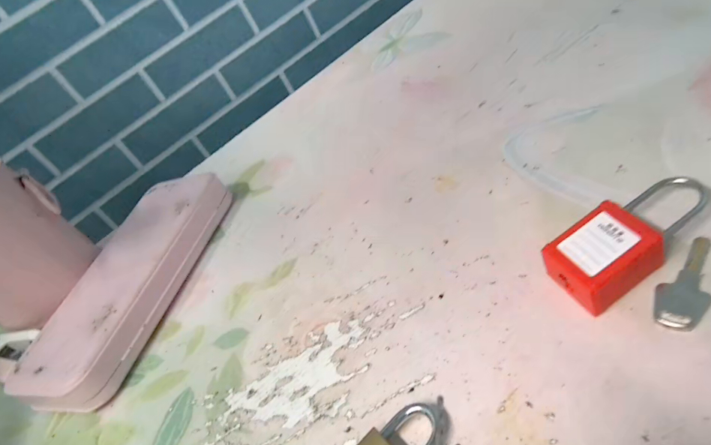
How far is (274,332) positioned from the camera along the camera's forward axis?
1.102 feet

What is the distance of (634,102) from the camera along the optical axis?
32.2cm

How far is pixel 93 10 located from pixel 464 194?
0.417 m

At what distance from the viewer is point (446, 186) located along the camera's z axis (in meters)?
0.353

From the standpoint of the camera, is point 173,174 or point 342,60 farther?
point 173,174

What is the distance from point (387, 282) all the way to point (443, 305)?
0.149 feet

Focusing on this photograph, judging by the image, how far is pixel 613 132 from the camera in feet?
1.019

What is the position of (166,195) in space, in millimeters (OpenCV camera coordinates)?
(-160, -19, 477)

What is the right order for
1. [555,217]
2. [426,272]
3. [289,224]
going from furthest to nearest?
1. [289,224]
2. [426,272]
3. [555,217]

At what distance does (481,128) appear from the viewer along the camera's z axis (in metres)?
0.381

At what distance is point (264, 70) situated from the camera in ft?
2.093

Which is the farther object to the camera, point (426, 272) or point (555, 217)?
point (426, 272)

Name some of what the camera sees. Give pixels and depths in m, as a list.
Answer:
- pink case (127,290): 0.396 m

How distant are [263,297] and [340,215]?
7.9 cm

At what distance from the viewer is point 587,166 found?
301 millimetres

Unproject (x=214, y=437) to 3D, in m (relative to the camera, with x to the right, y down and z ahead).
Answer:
(-0.079, 0.116, 0.299)

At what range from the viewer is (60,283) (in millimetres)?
441

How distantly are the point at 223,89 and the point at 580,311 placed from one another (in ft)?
1.640
